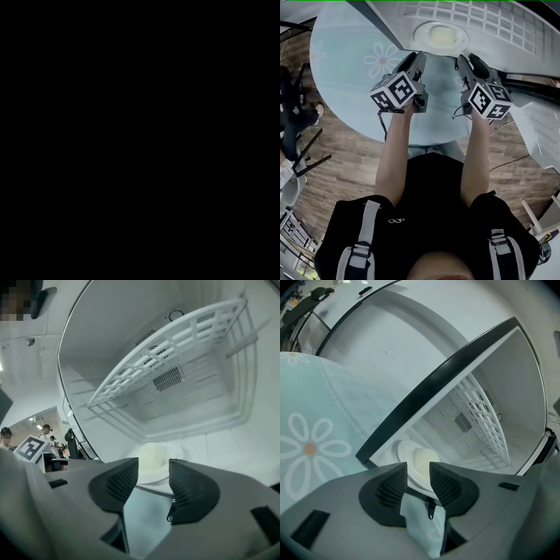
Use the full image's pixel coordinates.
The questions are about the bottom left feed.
Question: Does the point at (168,351) lie farther from the camera than the point at (114,457)? Answer yes or no.
Answer: No

Question: Does the point at (155,475) lie farther from the camera than the point at (111,415)? Answer yes or no.
Answer: No

Question: Does the point at (231,430) lie farther from the camera than the point at (209,407)? Answer yes or no.
Answer: No

